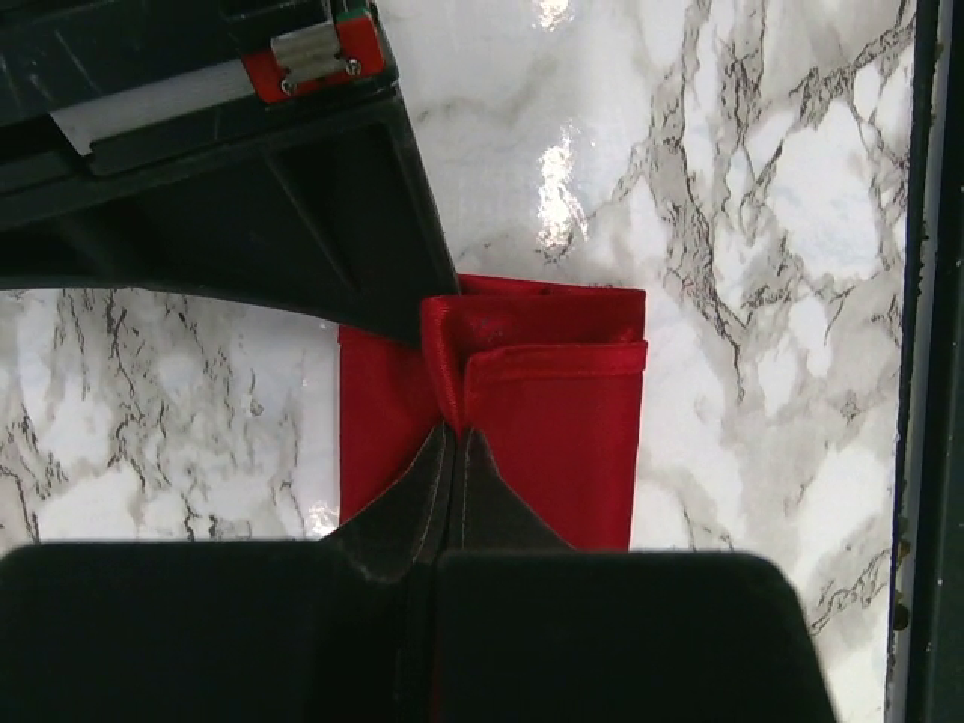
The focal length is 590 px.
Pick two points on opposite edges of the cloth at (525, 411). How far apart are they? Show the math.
True span ≈ 9.0 cm
Endpoints: (341, 395), (638, 422)
Span in the image = √((638 − 341)² + (422 − 395)²) = 298 px
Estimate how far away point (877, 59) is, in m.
0.19
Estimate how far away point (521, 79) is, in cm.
17.5
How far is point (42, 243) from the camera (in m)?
0.11
